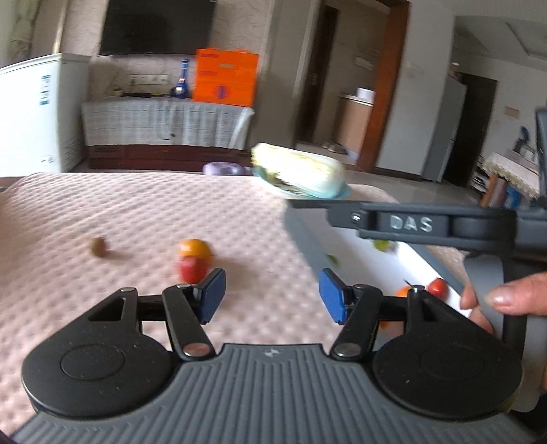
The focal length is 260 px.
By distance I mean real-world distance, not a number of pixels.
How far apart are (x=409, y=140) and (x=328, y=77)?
1.446 meters

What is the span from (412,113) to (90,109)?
10.060 ft

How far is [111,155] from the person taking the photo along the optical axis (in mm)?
1533

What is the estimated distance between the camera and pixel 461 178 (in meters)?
3.350

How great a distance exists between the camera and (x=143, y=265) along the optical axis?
268 mm

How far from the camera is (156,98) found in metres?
1.503

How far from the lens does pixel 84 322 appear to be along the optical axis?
0.197ft

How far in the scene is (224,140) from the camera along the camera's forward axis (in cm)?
170.1

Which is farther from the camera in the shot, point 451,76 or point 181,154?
point 451,76

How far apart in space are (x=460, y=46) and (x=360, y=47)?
6.737 feet

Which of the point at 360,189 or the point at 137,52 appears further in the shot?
the point at 137,52

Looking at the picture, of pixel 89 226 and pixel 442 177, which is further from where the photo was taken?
pixel 442 177

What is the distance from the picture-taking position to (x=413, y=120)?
2.461 meters

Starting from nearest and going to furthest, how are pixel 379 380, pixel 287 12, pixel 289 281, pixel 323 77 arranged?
pixel 379 380
pixel 289 281
pixel 287 12
pixel 323 77

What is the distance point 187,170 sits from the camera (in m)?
1.735

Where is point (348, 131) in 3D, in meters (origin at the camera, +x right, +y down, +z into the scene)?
(1.011, -1.114, 3.201)

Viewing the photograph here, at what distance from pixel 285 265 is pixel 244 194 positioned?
206 millimetres

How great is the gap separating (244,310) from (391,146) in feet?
9.275

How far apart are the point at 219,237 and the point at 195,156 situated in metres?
1.497

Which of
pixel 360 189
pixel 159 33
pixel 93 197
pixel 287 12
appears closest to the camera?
pixel 93 197

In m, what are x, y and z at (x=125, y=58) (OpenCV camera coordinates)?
(-1.195, -1.255, 1.517)

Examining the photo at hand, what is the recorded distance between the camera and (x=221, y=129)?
1.653 m

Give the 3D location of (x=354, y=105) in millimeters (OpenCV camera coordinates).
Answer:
(1073, -1451, 3053)
